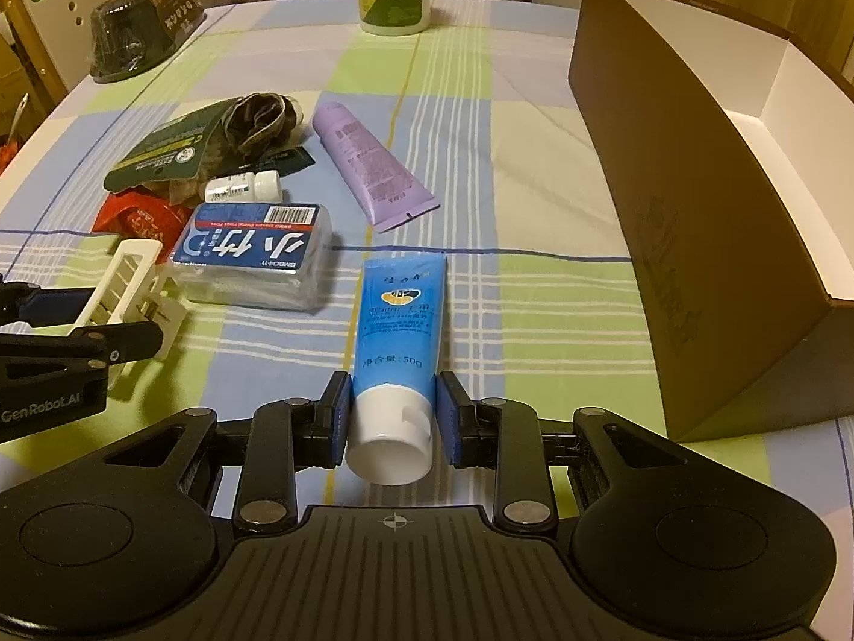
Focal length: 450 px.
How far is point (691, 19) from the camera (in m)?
0.295
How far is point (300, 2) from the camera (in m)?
0.534
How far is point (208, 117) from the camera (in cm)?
29.2
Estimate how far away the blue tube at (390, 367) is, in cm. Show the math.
Real size ≈ 2.6 cm
Edge pixels: (354, 364), (435, 371)
Size in the image = √((435 − 354)² + (371 − 364)²) = 81 px
Depth = focal length × real size / size in the image = 450 × 2.6 / 81 = 14.4 cm
